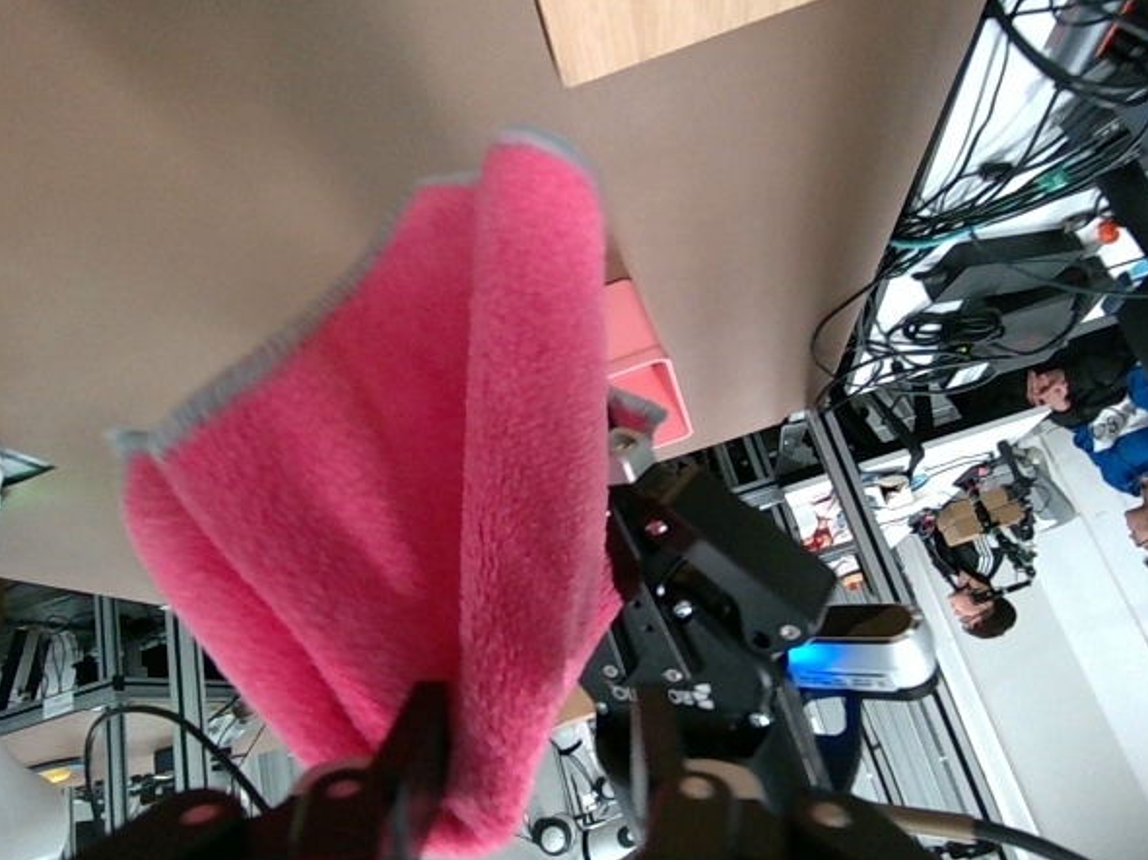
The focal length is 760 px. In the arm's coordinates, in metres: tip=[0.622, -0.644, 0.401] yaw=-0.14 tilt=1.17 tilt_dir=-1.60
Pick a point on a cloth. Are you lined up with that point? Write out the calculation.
Cloth: pixel (370, 515)
Where the gripper would land if lowered straight down: (467, 426)
Gap right in the image ≈ -0.025 m
Gap up in the image ≈ 0.011 m, after correcting for the viewing angle (in raw pixels, the point is below the landing spot)
Image right, in the arm's axes = (cos(yaw), sin(yaw)) = (cos(-0.14), sin(-0.14)) = (0.990, -0.140)
Image up, in the arm's axes = (-sin(yaw), cos(yaw)) = (0.140, 0.990)
Move = gap right × image right + gap up × image up = -0.025 × (0.990, -0.140) + 0.011 × (0.140, 0.990) = (-0.023, 0.014) m
New position = tip + move = (0.622, -0.644) + (-0.023, 0.014) = (0.599, -0.630) m
Length of the move = √((-0.023)² + 0.014²) = 0.027 m
Lined up (within 0.02 m)? 0.027 ≥ 0.02, so no
